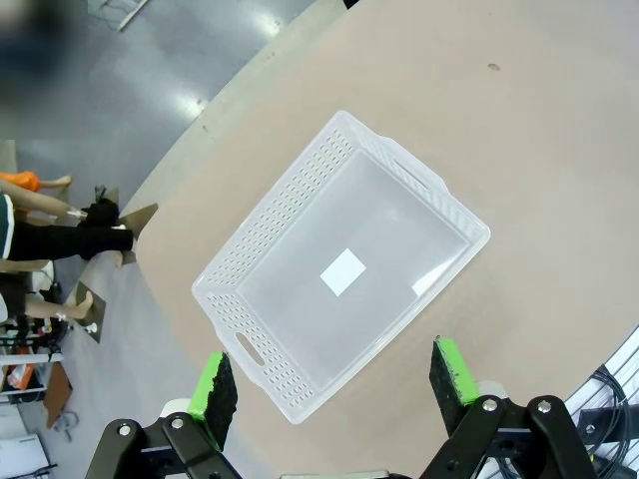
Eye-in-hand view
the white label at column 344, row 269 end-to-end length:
5 cm.
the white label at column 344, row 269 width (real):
3 cm.
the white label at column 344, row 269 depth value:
43 cm.
